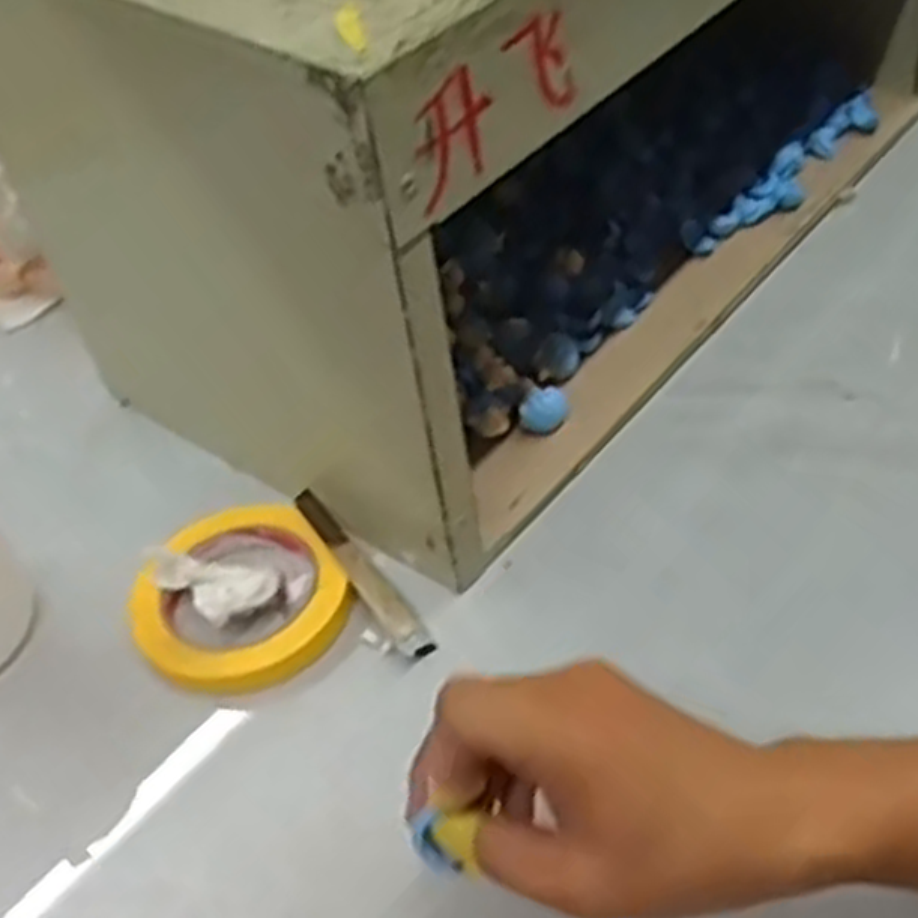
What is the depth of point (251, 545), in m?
0.559
